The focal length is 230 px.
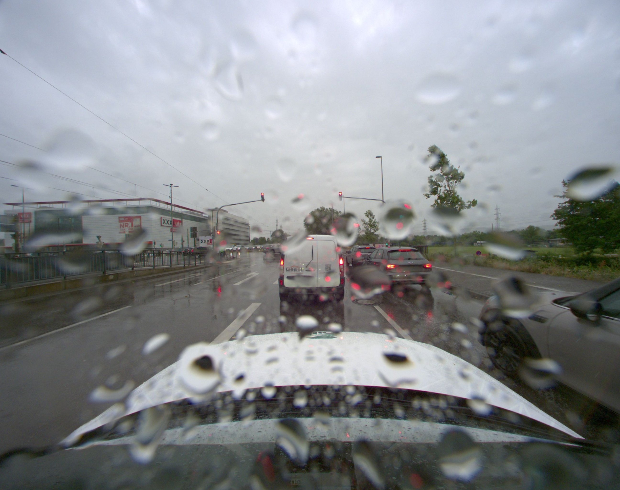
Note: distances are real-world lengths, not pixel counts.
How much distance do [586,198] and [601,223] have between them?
3614 millimetres

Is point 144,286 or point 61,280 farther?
point 144,286

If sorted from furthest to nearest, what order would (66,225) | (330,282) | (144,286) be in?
(66,225) > (144,286) > (330,282)

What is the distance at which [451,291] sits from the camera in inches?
284

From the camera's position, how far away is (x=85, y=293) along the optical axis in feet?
25.3

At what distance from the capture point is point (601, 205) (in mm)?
26653

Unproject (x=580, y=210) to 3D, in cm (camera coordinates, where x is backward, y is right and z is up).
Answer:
(-2881, 3308, 406)

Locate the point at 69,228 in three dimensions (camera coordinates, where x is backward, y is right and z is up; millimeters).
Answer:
(-19180, -20233, 1211)

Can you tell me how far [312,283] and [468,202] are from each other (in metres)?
14.5

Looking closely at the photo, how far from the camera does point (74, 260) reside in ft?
26.7

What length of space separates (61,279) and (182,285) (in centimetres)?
699

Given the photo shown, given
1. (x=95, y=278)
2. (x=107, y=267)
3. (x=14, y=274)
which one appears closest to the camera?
(x=14, y=274)

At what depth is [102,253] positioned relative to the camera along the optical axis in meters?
9.26

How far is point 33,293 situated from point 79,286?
1.28 m

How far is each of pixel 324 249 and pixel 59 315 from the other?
9.02m

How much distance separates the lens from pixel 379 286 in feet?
24.5

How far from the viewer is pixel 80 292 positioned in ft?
25.1

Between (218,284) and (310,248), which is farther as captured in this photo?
(218,284)

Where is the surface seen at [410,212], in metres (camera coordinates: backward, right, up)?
(-22.41, 9.31, 3.00)

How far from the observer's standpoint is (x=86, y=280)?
8.45m

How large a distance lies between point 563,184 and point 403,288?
38.8 metres

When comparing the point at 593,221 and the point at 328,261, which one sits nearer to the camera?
the point at 328,261

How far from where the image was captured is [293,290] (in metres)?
5.81
